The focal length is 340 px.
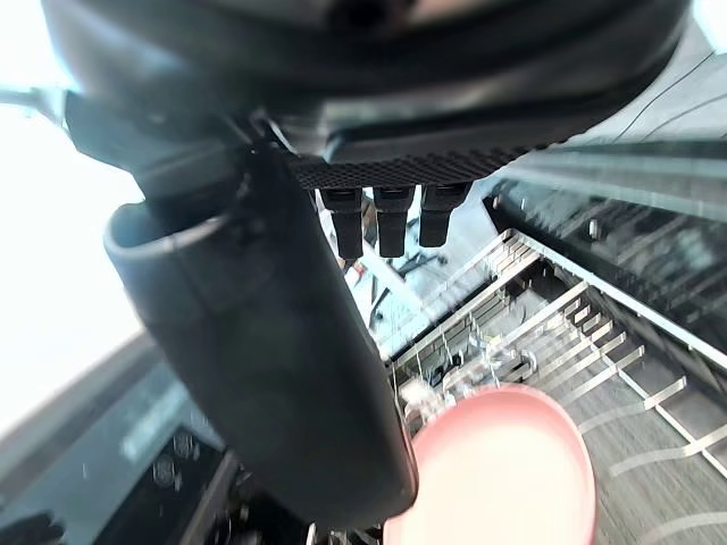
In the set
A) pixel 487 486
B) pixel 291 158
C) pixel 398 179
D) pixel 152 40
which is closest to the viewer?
pixel 152 40

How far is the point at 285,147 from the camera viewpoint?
54 millimetres

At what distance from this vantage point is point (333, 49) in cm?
4.2

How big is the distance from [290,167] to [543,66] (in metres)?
0.043

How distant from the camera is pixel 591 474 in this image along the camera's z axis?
0.713ft

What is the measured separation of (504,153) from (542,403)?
0.277 metres

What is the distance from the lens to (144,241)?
51 millimetres

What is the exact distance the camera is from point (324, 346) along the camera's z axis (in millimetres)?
62

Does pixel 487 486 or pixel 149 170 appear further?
pixel 487 486

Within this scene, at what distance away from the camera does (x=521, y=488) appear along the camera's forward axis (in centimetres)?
26.6

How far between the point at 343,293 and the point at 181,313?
0.028 meters

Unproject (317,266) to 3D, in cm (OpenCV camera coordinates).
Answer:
(-0.9, -0.2, 6.0)

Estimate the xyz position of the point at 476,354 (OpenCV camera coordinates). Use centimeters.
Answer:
(16.6, 11.9, 52.3)

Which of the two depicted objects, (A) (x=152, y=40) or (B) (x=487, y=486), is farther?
(B) (x=487, y=486)

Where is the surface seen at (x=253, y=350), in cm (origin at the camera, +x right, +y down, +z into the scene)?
(-1.9, 1.2, 5.6)

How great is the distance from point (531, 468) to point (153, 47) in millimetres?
326

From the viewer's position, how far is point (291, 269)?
0.056 m

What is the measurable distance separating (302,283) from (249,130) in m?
0.024

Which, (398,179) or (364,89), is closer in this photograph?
(364,89)

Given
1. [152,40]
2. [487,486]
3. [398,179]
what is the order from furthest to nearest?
[487,486]
[398,179]
[152,40]

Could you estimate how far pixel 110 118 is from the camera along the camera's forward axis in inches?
1.85

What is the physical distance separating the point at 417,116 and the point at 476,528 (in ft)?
1.097

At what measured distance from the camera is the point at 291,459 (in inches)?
2.63
